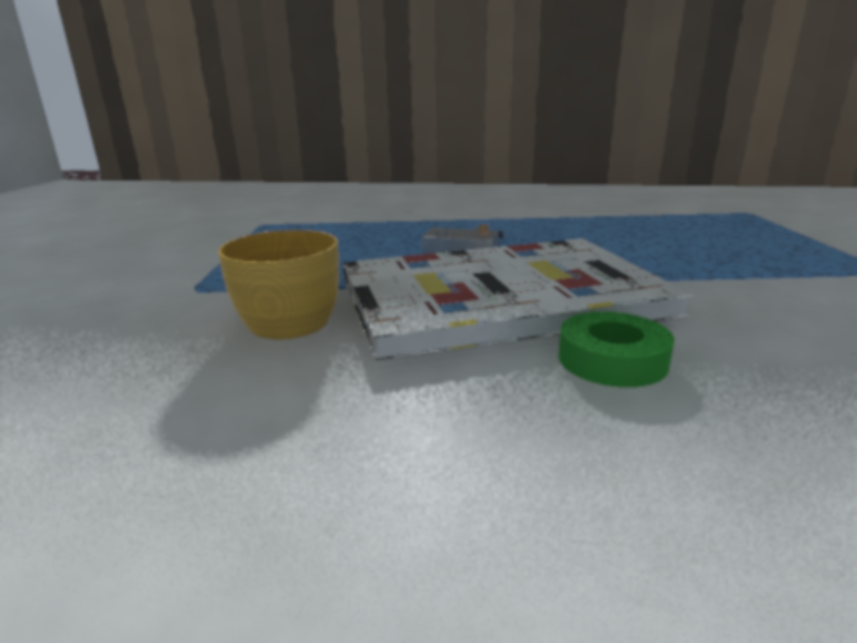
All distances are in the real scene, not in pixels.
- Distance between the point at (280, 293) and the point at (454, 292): 0.122 m
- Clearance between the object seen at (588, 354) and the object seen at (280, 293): 0.153 m
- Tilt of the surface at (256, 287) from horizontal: 87°
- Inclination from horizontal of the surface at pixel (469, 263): 0°
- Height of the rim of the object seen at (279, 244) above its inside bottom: 0.056 m
